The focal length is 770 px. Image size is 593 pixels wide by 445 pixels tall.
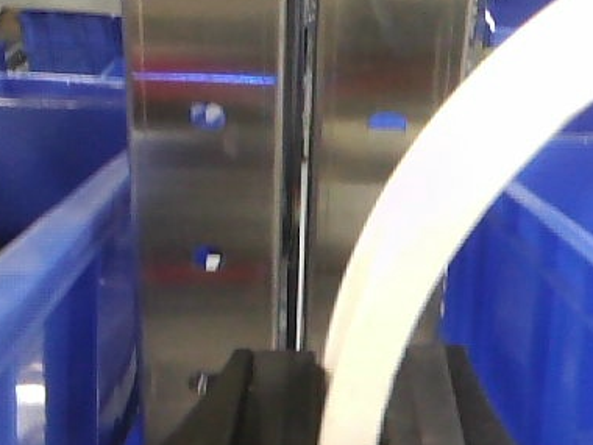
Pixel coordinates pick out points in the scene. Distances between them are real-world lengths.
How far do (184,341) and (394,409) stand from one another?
18.8 centimetres

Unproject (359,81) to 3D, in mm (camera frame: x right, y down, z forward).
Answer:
(20, -45, 243)

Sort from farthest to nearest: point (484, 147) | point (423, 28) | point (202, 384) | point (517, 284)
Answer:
point (517, 284) → point (202, 384) → point (423, 28) → point (484, 147)

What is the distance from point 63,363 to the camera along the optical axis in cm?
29.4

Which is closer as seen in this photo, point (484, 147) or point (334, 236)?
point (484, 147)

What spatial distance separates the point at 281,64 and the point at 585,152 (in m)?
0.45

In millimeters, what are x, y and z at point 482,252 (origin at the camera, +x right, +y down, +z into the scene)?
(116, 19, 477)

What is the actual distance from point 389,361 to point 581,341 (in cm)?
24.2

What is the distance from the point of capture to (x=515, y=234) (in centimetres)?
40.3

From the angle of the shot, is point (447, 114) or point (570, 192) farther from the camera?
point (570, 192)

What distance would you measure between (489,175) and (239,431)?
4.4 cm

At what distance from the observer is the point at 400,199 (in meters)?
0.10

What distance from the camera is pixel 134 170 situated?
0.835 feet

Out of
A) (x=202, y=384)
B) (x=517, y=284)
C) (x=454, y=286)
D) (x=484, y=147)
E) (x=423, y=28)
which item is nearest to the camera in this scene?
(x=484, y=147)

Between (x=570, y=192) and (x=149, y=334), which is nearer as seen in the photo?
(x=149, y=334)

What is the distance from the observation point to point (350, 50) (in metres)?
0.24

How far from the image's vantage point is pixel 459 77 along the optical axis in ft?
0.80

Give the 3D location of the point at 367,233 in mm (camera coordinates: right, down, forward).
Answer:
(10, 1, 103)

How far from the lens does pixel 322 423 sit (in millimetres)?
98

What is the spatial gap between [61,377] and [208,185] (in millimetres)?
98

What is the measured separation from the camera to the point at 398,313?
9.6cm

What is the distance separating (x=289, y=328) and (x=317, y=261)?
0.102 feet

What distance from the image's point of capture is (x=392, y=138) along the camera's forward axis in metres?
0.25
